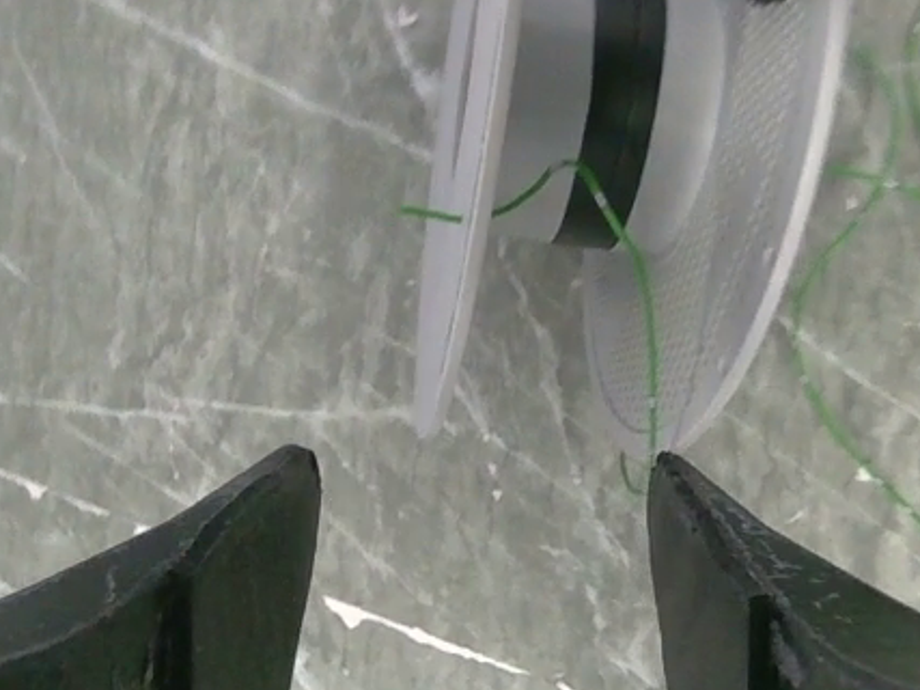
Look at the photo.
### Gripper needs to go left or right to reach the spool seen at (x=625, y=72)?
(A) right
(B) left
(A) right

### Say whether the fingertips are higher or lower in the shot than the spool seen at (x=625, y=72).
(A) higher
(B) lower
(B) lower

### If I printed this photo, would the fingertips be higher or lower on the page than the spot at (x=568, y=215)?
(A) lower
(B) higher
(A) lower

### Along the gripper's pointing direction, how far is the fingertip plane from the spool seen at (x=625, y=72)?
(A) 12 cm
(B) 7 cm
(A) 12 cm

